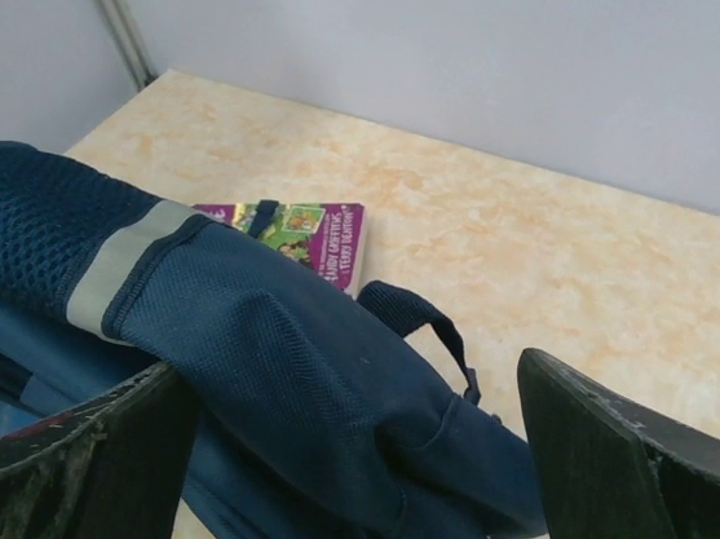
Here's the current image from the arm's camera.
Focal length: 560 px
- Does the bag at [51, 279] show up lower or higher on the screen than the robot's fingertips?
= higher
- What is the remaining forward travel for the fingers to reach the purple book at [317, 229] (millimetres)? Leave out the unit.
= 339
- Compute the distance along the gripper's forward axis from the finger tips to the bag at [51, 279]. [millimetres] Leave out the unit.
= 11
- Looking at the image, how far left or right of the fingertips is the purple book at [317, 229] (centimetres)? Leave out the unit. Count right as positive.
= -5.7
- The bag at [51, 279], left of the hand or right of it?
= left
